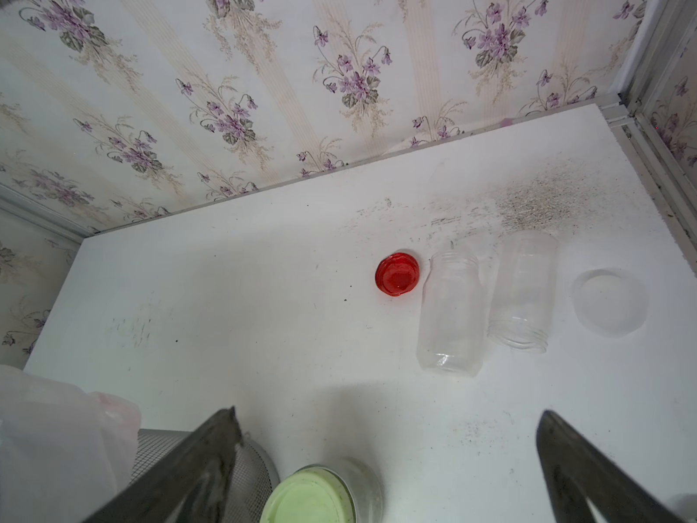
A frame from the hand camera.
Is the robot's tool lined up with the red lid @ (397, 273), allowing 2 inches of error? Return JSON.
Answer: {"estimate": false}
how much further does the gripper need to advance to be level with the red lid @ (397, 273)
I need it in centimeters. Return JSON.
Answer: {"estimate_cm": 31.5}
